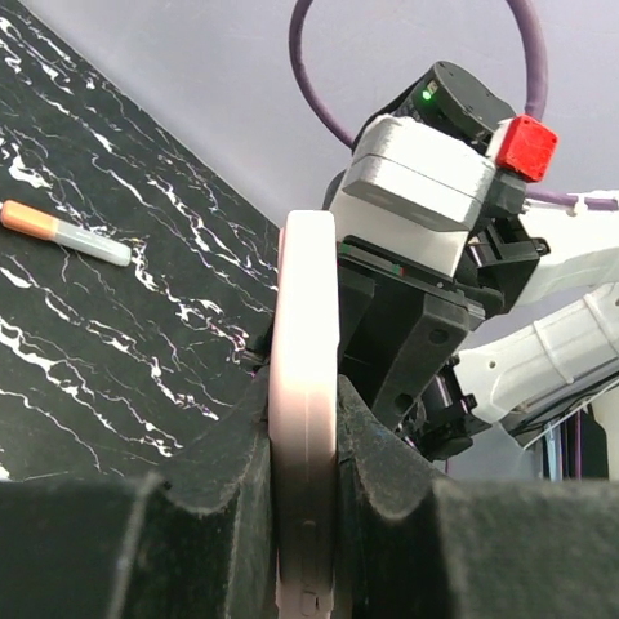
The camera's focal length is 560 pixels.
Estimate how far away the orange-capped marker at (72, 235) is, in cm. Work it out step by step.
Actual span: about 11.8 cm
Edge pixels: (0, 211), (130, 255)
Span in pixels = sqrt((130 - 0)^2 + (255 - 211)^2) = 137 px
Depth = focal length * actual span / span in pixels = 560 * 11.8 / 137 = 48.2 cm
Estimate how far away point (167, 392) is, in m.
0.499
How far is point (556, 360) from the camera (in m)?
0.495
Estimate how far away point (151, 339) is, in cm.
52.1
